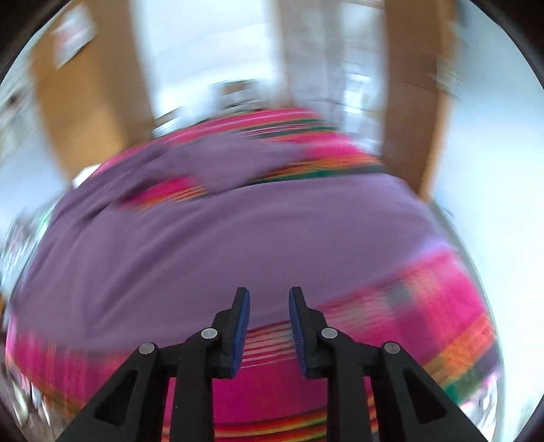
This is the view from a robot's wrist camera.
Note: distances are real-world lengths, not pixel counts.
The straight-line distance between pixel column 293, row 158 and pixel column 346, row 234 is fifteen centimetres.
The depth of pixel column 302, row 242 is seventeen centimetres.
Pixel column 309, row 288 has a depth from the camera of fifteen centimetres.
